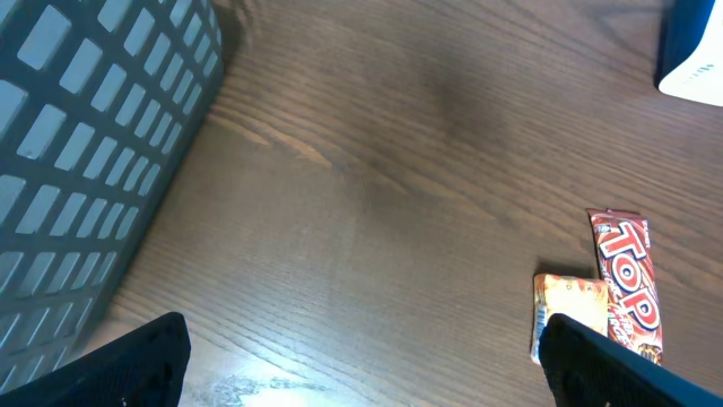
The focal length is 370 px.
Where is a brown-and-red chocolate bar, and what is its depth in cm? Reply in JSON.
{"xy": [618, 225], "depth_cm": 33.8}
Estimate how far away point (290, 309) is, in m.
0.32
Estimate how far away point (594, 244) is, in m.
0.34
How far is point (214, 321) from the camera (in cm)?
31.8
